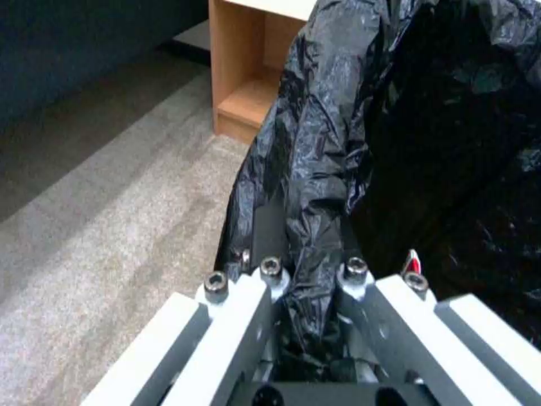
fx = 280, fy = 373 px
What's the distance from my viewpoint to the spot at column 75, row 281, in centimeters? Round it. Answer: 48 cm
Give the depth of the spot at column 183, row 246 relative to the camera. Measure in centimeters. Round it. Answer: 55 cm
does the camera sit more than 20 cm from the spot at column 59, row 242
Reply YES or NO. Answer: YES
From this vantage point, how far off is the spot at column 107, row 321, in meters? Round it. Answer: 0.44 m
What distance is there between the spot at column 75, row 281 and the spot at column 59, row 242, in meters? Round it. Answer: 0.09 m
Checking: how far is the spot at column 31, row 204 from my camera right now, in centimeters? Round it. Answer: 58 cm
